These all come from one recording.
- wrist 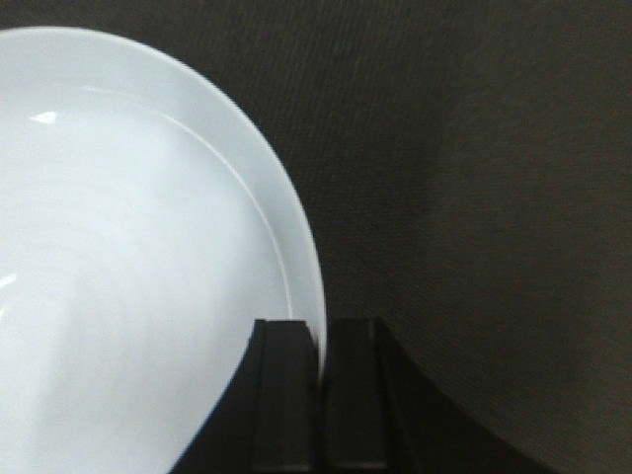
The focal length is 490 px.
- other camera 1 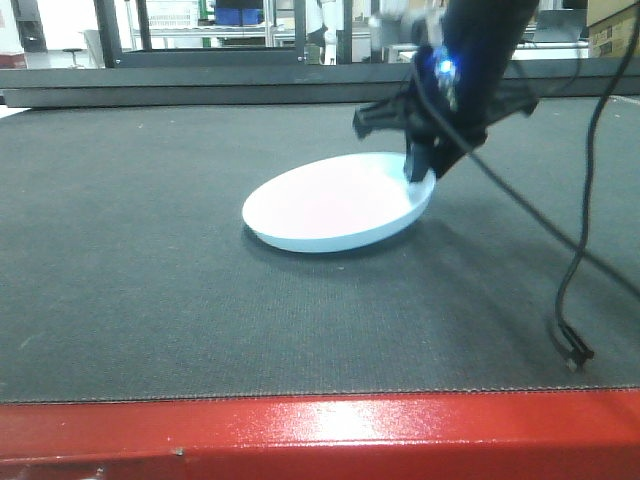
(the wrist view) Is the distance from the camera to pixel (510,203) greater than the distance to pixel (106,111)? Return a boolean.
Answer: true
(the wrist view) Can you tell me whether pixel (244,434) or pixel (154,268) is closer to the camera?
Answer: pixel (244,434)
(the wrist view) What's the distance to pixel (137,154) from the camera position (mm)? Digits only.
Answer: 153
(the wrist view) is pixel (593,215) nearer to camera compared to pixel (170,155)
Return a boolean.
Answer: false
